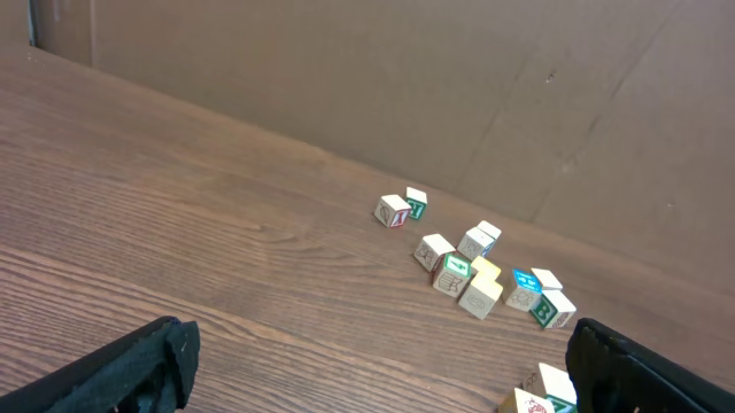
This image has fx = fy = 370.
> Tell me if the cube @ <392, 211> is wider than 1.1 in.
yep
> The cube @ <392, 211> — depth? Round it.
Approximately 47 cm.
